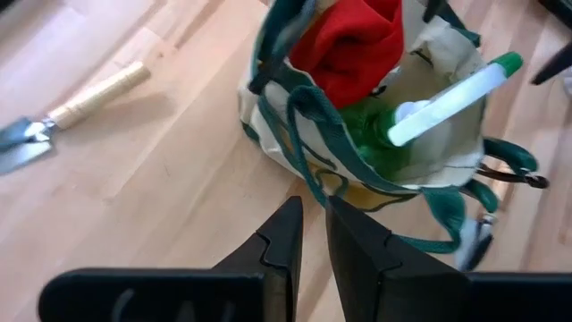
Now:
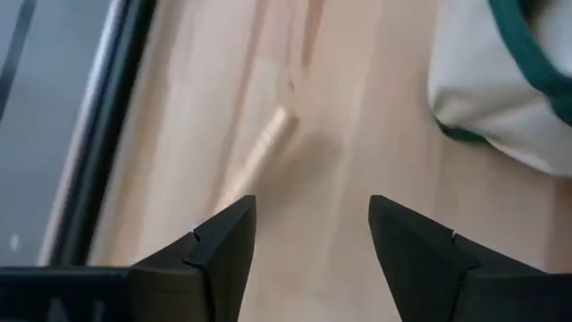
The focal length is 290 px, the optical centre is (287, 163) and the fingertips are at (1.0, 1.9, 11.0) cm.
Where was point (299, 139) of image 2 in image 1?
[146, 92]
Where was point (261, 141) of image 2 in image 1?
[115, 76]
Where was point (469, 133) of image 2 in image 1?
[255, 135]
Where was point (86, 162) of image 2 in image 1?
out of view
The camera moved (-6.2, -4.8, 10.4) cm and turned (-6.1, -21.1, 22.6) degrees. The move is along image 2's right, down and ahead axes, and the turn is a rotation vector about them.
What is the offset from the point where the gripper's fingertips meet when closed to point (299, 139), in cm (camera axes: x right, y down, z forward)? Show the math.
Match in image 1: (146, 92)
Lens distortion: small
Without the rotation = (146, 92) rotated by (6.1, 21.1, -22.6) degrees = (239, 104)
Parallax in x = 239 - 299 = -60 px
Pixels from centre = 239 - 287 = -48 px
Depth = (focal length × move right - pixels from centre × move ahead) / parallax = (290 × (-6.2) - (-48) × 10.4) / (-60) = (-1798 - (-499.2)) / (-60) = -1298.8 / (-60) = 21.6 cm
Right of the camera = (x - centre x) × depth / focal length = (299 - 287) × 21.6 / 290 = 0.9 cm
Down from the camera = (y - centre y) × depth / focal length = (139 - 163) × 21.6 / 290 = -1.8 cm
Offset = (right, down, depth) - fingertips = (0.9, -1.8, 21.6) - (1.0, 1.9, 11.0) = (-0.1, -3.7, 10.6) cm
Would closing now pinch that exact spot? no
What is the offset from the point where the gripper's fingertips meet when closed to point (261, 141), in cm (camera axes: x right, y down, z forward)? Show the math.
Match in image 1: (115, 76)
Lens distortion: small
Without the rotation = (115, 76) rotated by (6.1, 21.1, -22.6) degrees = (211, 103)
Parallax in x = 211 - 261 = -50 px
Pixels from centre = 211 - 287 = -76 px
Depth = (focal length × move right - pixels from centre × move ahead) / parallax = (290 × (-6.2) - (-76) × 10.4) / (-50) = (-1798 - (-790.4)) / (-50) = -1007.6 / (-50) = 20.2 cm
Right of the camera = (x - centre x) × depth / focal length = (261 - 287) × 20.2 / 290 = -1.8 cm
Down from the camera = (y - centre y) × depth / focal length = (141 - 163) × 20.2 / 290 = -1.5 cm
Offset = (right, down, depth) - fingertips = (-1.8, -1.5, 20.2) - (1.0, 1.9, 11.0) = (-2.8, -3.4, 9.2) cm
Would closing now pinch that exact spot? no
